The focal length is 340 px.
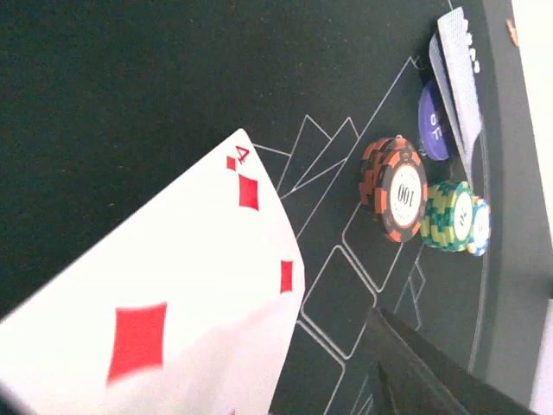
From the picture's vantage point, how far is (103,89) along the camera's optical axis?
79 mm

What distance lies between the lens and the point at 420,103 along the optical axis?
0.607 feet

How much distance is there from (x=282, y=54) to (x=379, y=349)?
3.80 inches

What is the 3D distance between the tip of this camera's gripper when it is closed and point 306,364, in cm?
4.9

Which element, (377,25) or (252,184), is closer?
(252,184)

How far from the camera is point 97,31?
7.8cm

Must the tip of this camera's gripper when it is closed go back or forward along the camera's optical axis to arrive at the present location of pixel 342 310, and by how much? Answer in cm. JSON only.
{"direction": "forward", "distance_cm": 5.2}

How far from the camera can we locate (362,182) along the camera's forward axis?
5.86 inches

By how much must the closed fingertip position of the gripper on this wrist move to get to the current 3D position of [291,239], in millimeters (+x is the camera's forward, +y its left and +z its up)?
(22, -4, 22)

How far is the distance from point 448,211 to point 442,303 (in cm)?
7.5

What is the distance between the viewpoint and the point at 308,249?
13.1 centimetres

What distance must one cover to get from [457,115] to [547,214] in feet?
1.171

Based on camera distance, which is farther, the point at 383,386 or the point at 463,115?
the point at 463,115

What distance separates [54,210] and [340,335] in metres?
0.121

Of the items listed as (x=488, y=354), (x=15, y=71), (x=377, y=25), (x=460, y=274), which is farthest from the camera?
(x=488, y=354)

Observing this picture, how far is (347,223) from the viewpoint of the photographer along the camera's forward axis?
146 millimetres

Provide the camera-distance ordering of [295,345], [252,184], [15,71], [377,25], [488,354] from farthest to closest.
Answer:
[488,354] > [377,25] > [295,345] > [252,184] > [15,71]

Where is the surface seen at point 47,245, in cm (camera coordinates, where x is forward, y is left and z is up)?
(7.4, 5.0, -0.8)

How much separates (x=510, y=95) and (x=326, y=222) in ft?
0.912

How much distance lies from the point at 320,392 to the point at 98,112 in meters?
0.132

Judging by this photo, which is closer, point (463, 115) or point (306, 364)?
point (306, 364)

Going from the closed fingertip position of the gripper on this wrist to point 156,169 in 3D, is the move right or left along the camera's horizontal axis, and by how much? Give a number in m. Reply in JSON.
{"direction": "left", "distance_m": 0.033}

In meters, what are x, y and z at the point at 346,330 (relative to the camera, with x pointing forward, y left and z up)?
(0.151, -0.033, -0.055)

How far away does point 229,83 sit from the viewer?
103 millimetres

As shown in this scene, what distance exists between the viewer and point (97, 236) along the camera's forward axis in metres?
0.080

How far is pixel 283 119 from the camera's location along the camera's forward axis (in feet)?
0.388

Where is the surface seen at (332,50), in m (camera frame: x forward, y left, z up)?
(0.134, -0.024, 0.063)
